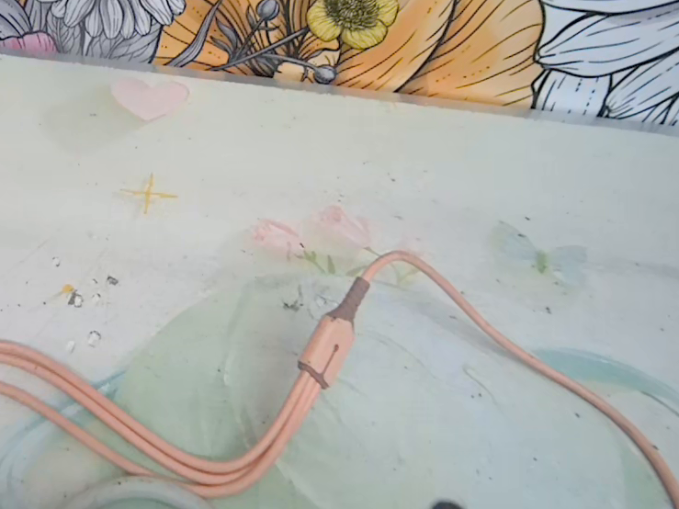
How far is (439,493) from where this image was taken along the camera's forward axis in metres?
0.248

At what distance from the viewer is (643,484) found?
27.8 centimetres

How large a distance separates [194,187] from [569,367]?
18.1 centimetres

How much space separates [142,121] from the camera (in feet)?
1.176

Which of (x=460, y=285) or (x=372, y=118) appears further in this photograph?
(x=372, y=118)

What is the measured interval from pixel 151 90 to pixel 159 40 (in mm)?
72

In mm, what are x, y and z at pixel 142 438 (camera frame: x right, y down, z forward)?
(-70, 62, 219)

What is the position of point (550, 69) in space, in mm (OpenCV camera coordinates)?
(134, -121, 489)

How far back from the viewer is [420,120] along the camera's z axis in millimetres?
428

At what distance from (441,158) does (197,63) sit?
184 millimetres

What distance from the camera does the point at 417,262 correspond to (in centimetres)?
32.4

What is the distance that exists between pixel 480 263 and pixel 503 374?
62mm

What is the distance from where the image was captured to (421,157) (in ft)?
1.307

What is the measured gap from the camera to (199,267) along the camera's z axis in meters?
0.290

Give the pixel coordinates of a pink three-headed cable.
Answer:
(327,348)

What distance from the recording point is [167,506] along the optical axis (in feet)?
0.690

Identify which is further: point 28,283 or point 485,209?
point 485,209

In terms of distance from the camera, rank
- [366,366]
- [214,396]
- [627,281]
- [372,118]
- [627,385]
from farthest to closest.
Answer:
1. [372,118]
2. [627,281]
3. [627,385]
4. [366,366]
5. [214,396]
